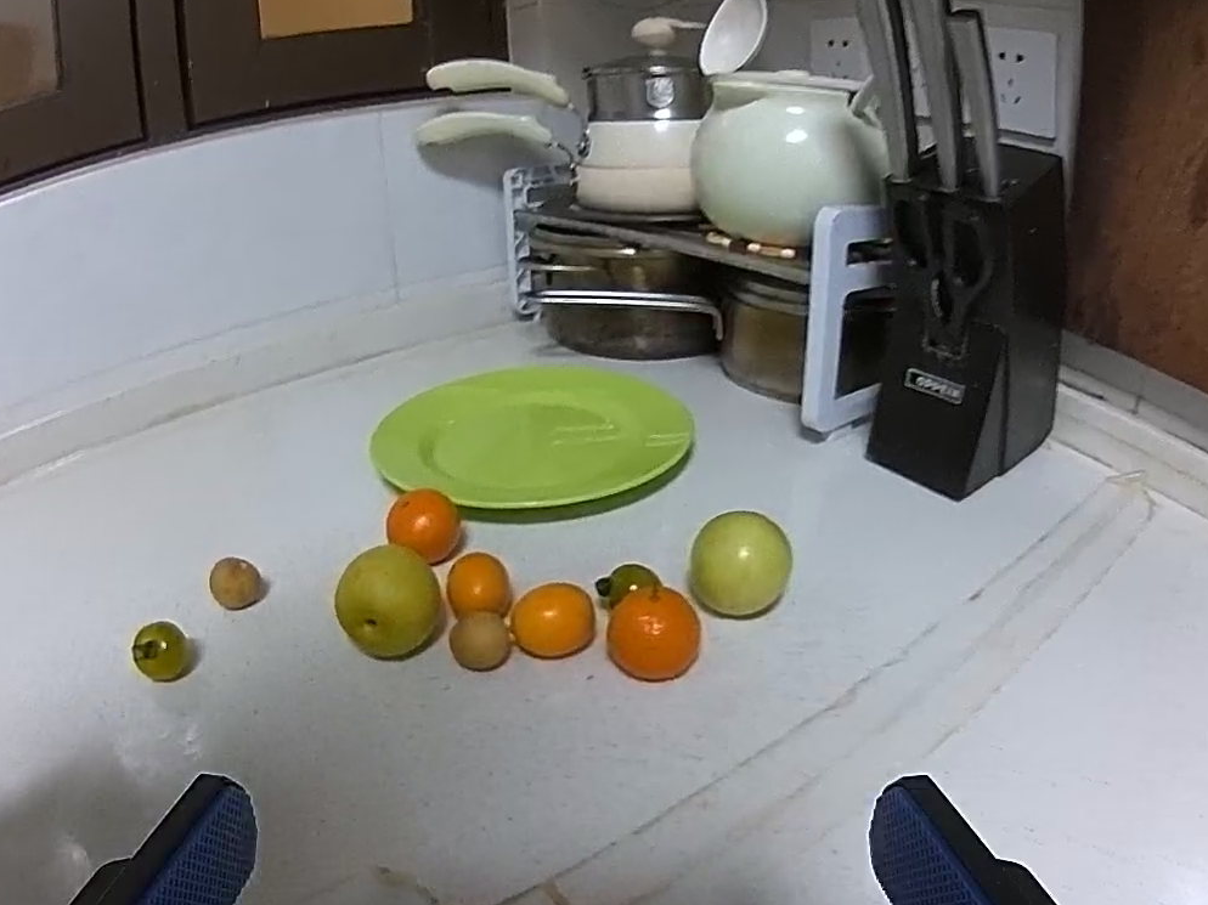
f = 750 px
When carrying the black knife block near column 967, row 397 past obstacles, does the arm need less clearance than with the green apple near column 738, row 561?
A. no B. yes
A. no
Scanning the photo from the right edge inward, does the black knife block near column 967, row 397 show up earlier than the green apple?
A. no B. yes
B. yes
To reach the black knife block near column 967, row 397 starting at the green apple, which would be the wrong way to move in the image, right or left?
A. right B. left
B. left
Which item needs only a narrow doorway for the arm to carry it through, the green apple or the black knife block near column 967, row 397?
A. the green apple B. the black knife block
A. the green apple
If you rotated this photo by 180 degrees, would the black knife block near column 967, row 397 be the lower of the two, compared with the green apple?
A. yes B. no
A. yes
